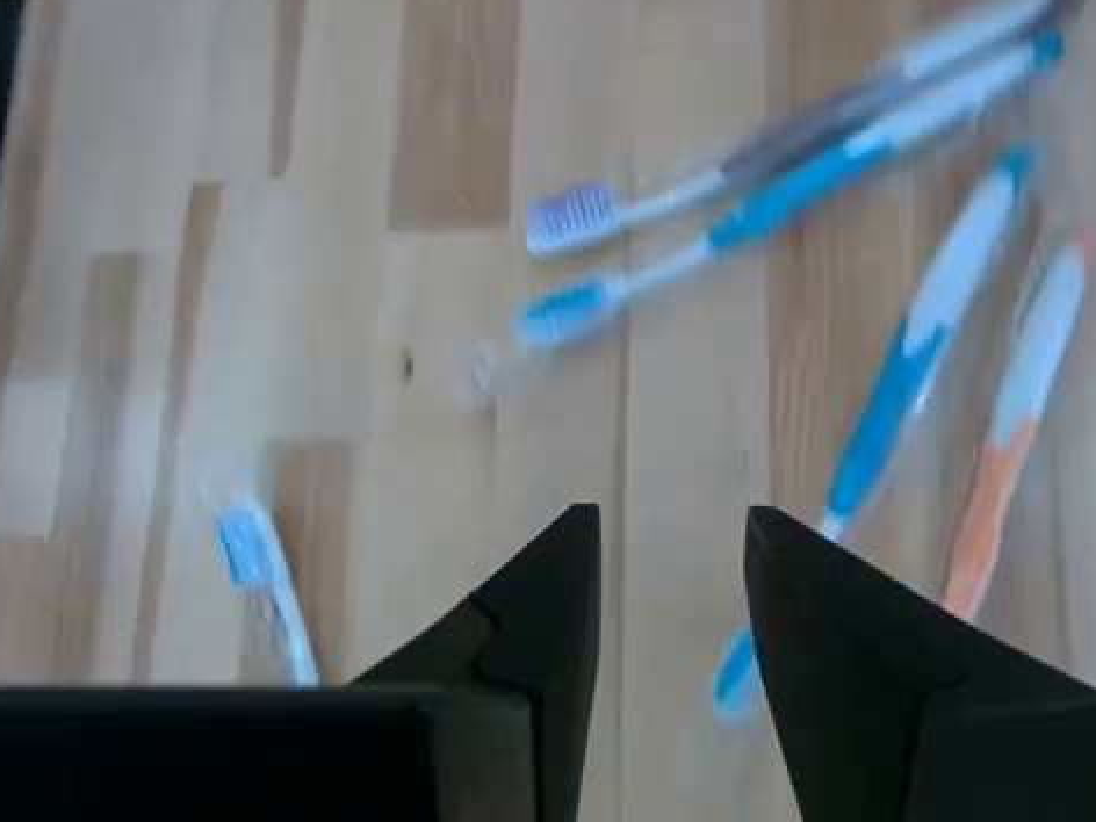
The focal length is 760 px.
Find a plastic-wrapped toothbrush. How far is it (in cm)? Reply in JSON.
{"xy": [567, 314], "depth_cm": 23.5}
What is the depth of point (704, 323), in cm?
23.8
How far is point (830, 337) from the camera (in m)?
0.228
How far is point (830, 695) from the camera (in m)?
0.073
